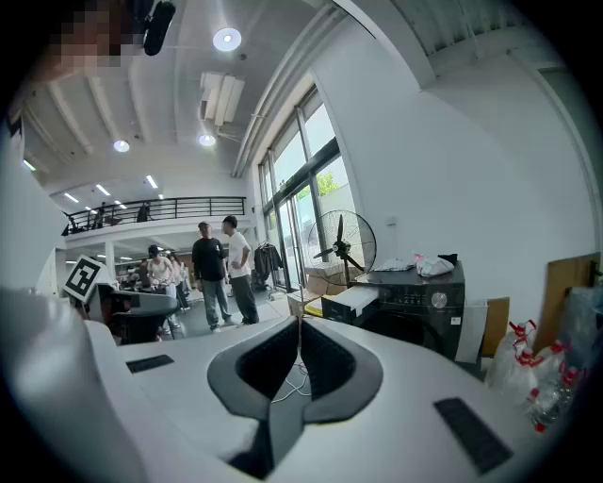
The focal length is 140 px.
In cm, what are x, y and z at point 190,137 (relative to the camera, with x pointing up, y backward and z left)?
(380.1, -354.5, 389.8)

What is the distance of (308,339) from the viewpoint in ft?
0.308

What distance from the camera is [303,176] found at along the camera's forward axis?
9.297ft

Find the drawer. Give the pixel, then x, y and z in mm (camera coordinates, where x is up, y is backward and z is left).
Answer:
[350, 302], at (-259, -597, -224)

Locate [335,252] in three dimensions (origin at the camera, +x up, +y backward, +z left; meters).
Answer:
(-0.078, -1.464, -0.362)

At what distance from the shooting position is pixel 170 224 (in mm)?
3593

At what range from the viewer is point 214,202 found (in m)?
4.575

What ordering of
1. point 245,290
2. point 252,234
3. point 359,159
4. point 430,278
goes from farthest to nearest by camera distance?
point 252,234
point 245,290
point 359,159
point 430,278

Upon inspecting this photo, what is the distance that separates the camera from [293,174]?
316.9cm

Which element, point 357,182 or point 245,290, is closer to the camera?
point 357,182

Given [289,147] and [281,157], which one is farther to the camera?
[281,157]

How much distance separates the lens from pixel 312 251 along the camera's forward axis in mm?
2791

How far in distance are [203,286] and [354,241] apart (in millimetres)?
2356

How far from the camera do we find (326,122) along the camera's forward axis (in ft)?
7.112

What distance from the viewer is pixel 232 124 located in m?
3.722

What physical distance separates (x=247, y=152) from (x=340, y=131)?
13.848ft

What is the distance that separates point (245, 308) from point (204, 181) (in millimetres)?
4877

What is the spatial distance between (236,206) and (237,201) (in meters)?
0.216

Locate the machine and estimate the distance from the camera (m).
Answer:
(429, 304), 0.444 m
